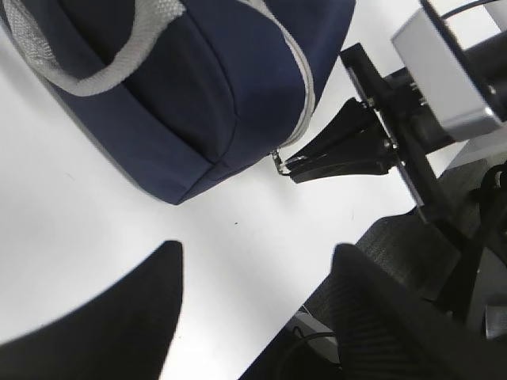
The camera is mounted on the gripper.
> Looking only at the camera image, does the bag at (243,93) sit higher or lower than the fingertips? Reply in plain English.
The bag at (243,93) is higher in the camera image.
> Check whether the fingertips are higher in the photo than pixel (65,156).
No.
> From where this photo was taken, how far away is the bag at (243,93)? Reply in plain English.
About 180 mm.
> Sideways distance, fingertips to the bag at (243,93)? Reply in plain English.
About 7 mm to the left, I think.
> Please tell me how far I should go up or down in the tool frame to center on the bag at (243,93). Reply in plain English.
45 mm up.
